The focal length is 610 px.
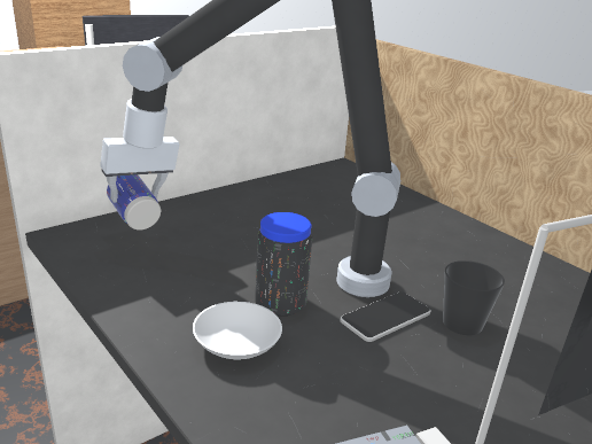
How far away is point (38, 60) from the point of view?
1.048 meters

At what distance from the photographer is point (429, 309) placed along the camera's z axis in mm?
998

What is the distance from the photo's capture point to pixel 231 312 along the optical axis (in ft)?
3.066

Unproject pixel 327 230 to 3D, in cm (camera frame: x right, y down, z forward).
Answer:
(6.4, 1.7, 124.5)

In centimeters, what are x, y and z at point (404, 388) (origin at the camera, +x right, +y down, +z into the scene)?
(14.9, 22.9, 83.4)

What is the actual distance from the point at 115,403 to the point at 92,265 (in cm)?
54.7

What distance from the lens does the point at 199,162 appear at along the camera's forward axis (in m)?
1.340

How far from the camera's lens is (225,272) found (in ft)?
3.516

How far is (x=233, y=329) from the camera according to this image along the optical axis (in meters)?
0.918

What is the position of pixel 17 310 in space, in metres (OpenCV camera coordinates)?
(-0.957, 0.304, 2.050)

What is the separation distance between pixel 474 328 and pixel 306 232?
30.2cm

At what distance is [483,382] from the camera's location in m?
0.857

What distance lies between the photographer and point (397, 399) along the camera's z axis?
2.666 feet

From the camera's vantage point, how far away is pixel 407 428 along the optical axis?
74.8 centimetres
